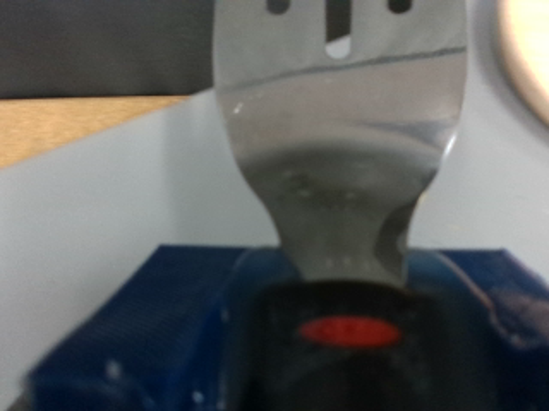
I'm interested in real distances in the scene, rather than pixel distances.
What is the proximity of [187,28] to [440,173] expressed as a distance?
0.955 feet

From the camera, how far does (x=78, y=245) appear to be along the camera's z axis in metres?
0.157

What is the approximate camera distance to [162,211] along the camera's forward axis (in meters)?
0.160

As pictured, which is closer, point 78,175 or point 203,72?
point 78,175

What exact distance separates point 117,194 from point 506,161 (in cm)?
12.0

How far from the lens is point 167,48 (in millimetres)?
416

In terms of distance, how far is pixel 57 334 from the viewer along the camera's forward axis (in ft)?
0.488

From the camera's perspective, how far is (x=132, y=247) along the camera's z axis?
6.15 inches

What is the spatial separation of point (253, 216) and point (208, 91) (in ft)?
0.154

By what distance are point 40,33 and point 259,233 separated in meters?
0.320

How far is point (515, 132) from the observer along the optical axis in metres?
0.164

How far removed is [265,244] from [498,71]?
94 mm

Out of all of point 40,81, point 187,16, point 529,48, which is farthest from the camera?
point 40,81

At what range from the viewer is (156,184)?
0.163 m

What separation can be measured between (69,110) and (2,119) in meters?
0.057

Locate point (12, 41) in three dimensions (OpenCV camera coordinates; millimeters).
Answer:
(-203, -122, 396)

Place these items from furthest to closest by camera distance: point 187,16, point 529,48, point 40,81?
1. point 40,81
2. point 187,16
3. point 529,48

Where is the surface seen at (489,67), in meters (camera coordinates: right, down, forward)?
(0.067, -0.045, 0.171)

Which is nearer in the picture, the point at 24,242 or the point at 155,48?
the point at 24,242

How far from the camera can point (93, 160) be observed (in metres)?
0.166

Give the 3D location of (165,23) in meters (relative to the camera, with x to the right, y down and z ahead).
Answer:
(-0.087, -0.134, 0.389)

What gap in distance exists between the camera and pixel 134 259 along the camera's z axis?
15.5 centimetres

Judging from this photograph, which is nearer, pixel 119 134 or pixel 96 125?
pixel 119 134
